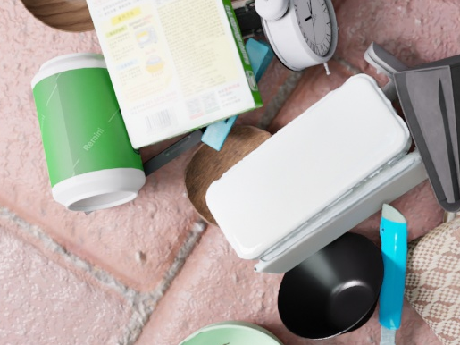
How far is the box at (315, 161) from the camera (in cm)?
82.0
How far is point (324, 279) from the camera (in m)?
0.829
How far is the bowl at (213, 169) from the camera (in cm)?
85.5
